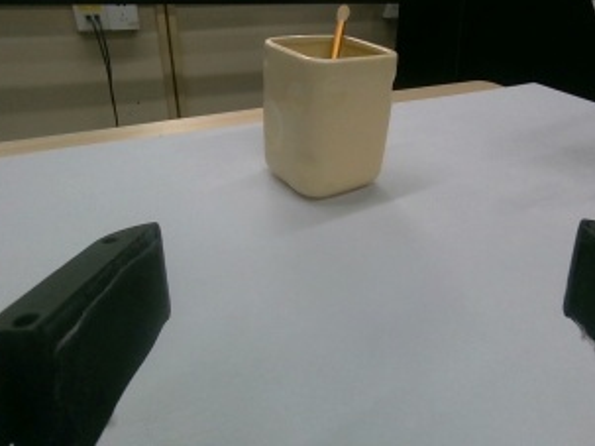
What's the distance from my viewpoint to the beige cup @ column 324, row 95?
about 28.9 centimeters
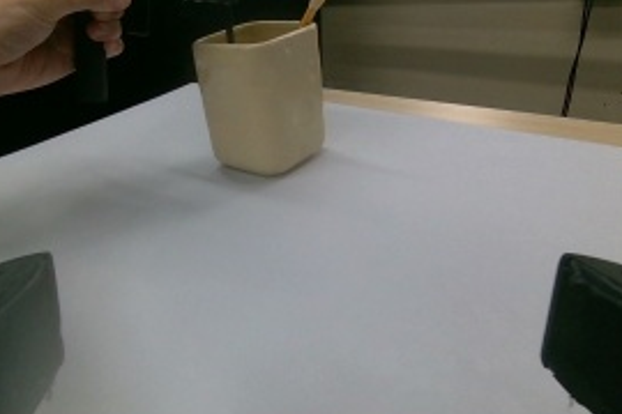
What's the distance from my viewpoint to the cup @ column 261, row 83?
about 37.5 centimeters
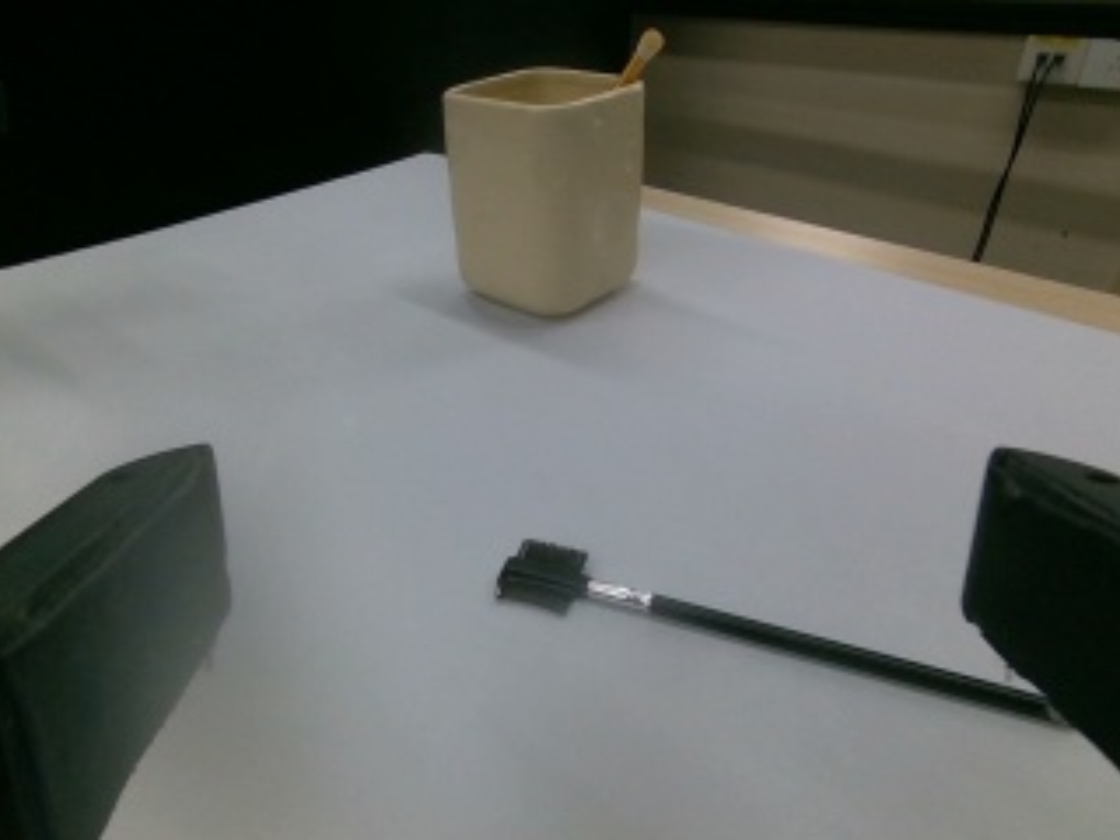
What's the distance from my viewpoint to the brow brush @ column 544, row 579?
about 24.6 centimeters
